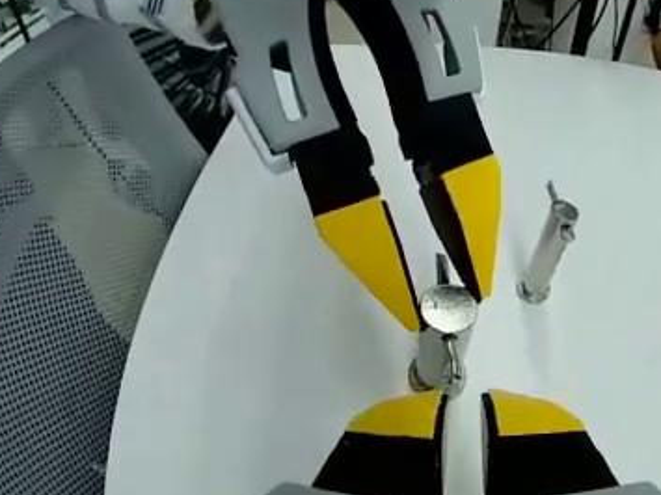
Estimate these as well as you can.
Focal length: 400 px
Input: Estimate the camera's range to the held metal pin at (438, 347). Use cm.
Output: Estimated at 12.8 cm.
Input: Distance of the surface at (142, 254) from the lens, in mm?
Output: I'd say 269 mm.
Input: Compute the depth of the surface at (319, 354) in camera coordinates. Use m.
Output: Somewhere near 0.191 m.
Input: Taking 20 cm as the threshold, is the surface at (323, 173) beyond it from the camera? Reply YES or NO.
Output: NO.
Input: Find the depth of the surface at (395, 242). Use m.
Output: The surface at (395, 242) sits about 0.113 m away.
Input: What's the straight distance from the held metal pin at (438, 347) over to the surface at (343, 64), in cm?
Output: Roughly 37.1 cm.
